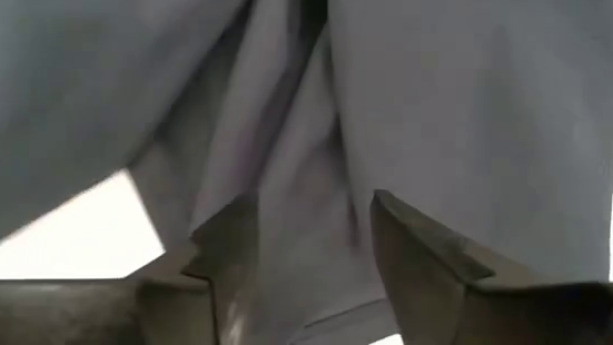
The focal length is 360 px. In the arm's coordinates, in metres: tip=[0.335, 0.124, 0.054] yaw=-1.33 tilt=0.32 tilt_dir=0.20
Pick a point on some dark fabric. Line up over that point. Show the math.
Dark fabric: at (405, 68)
Where the gripper would land: (305, 188)
Gap right in the picture ≈ 0.041 m
Gap up in the picture ≈ 0.049 m
Picture right, in the arm's axes = (cos(yaw), sin(yaw)) = (cos(-1.33), sin(-1.33)) = (0.238, -0.971)
Picture up, in the arm's axes = (-sin(yaw), cos(yaw)) = (0.971, 0.238)
Move = gap right × picture right + gap up × picture up = 0.041 × (0.238, -0.971) + 0.049 × (0.971, 0.238) = (0.057, -0.028) m
New position = tip + move = (0.335, 0.124) + (0.057, -0.028) = (0.392, 0.096) m
Distance to move = √(0.057² + (-0.028)²) = 0.064 m
Lined up to begin with (within 0.02 m)? 0.064 ≥ 0.02, so no
